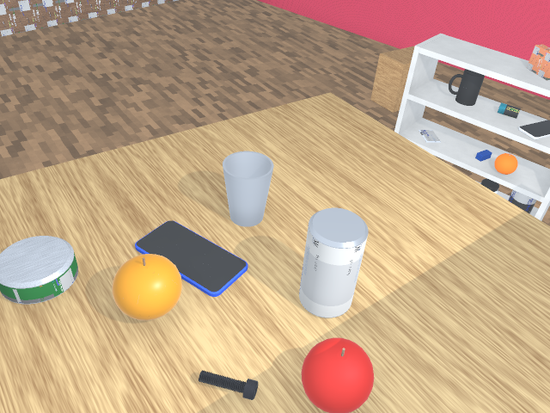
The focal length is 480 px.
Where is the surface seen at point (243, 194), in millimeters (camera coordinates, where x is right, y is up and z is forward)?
(-42, 16, 648)

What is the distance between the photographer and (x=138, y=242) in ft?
2.112

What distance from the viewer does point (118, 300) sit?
52.5 centimetres

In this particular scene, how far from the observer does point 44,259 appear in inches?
22.61

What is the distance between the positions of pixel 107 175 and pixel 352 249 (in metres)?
0.447

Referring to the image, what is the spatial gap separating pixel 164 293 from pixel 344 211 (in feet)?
0.708

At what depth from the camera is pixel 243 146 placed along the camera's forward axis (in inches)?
33.95

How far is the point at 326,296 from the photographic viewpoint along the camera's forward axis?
543 millimetres

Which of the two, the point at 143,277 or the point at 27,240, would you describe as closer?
the point at 143,277

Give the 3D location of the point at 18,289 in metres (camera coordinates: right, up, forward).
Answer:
(-0.281, -0.091, 0.546)

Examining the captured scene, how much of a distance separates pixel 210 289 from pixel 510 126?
1.212m

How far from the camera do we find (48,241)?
0.598 meters

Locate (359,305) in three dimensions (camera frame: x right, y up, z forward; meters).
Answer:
(0.105, -0.123, 0.588)

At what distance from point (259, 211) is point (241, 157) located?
81mm

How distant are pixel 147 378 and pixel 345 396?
0.672 feet

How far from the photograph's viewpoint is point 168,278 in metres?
0.530

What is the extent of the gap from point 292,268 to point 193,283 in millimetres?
129

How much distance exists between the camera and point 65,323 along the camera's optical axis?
21.55 inches

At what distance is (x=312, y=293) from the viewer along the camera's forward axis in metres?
0.551
